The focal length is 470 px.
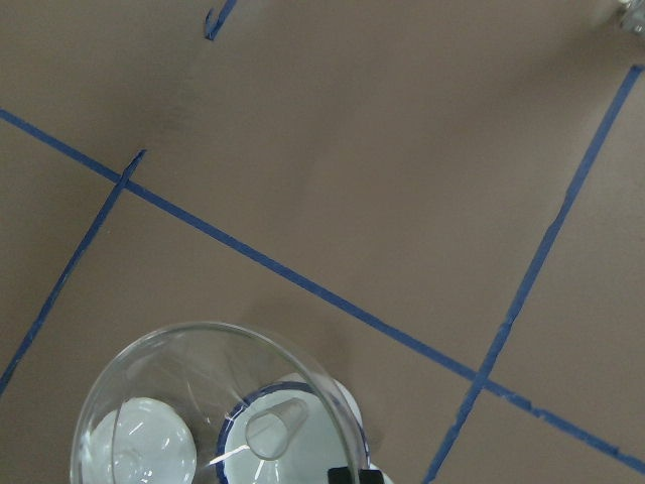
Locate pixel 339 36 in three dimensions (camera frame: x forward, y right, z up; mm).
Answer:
(480, 17, 213)

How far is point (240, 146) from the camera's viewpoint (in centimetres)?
47.3

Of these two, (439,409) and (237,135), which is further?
(237,135)

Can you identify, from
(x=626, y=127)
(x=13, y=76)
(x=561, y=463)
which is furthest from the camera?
(x=13, y=76)

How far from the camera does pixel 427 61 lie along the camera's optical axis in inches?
18.43

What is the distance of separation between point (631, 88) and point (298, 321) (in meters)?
0.388

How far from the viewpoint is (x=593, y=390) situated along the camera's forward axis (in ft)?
1.352

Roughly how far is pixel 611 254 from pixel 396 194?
202 mm

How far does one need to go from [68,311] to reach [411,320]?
33.7 centimetres

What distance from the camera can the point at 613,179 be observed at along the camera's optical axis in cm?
43.5

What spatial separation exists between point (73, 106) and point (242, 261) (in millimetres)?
250

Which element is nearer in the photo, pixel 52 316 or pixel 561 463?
pixel 561 463

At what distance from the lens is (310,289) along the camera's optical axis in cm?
44.7

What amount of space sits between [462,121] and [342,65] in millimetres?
133

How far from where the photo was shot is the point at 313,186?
46.0 centimetres

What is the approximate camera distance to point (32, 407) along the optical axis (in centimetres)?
45.5

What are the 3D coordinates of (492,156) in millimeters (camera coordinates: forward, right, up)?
(449, 162, 84)

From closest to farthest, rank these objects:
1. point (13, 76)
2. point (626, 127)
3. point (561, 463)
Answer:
1. point (561, 463)
2. point (626, 127)
3. point (13, 76)

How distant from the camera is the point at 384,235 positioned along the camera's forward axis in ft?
1.469

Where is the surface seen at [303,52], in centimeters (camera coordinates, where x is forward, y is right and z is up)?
(48.1, -2.0, 19.7)

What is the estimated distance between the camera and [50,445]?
44.9 centimetres

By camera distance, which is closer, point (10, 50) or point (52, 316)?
point (52, 316)

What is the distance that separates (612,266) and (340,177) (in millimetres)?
263
